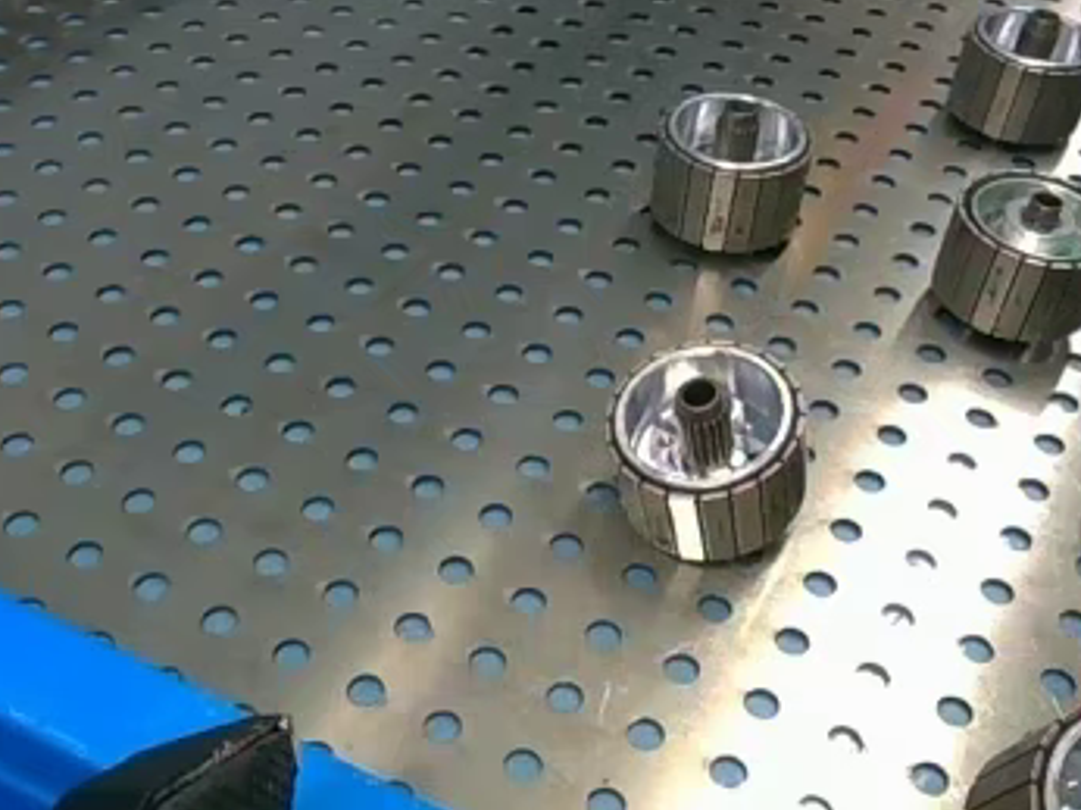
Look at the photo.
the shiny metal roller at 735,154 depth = 13 inches
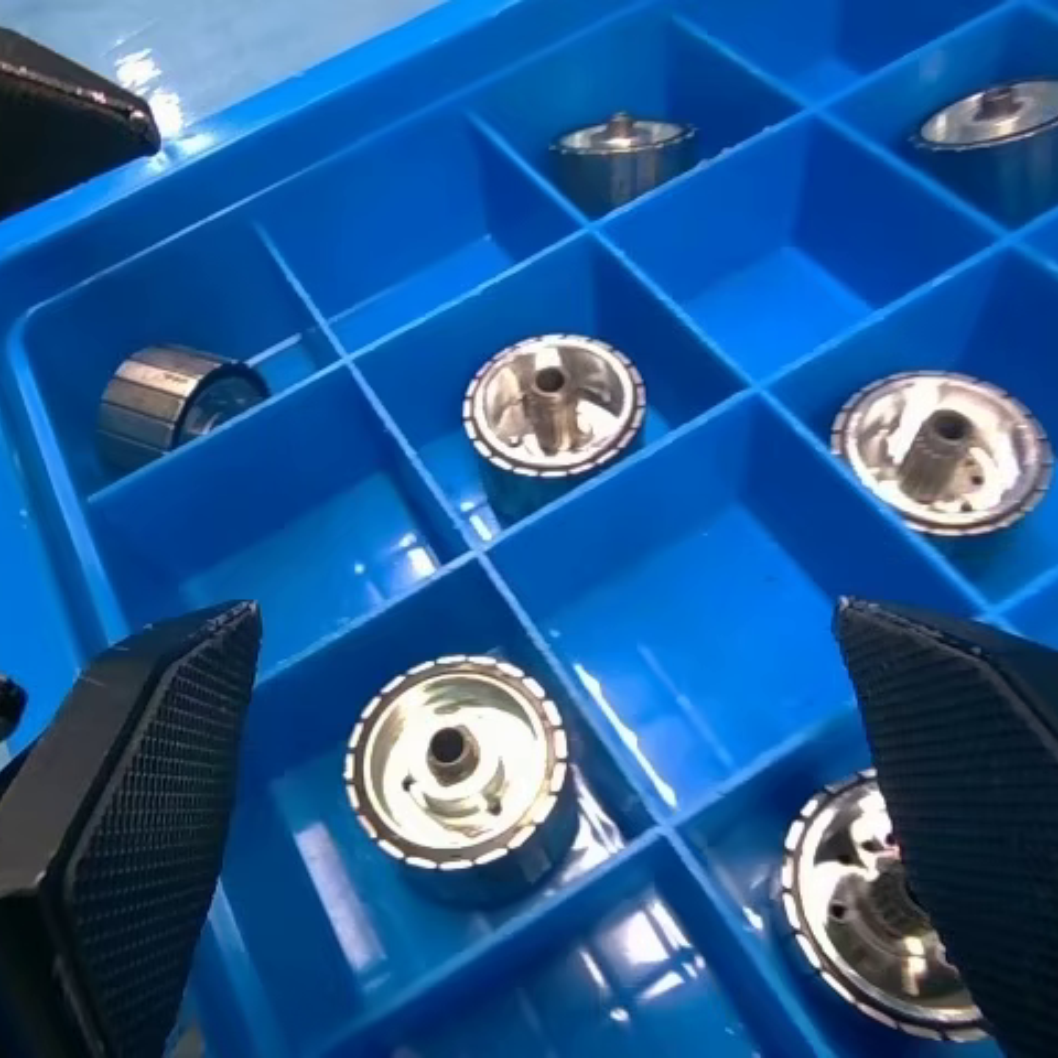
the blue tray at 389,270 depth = 9 inches
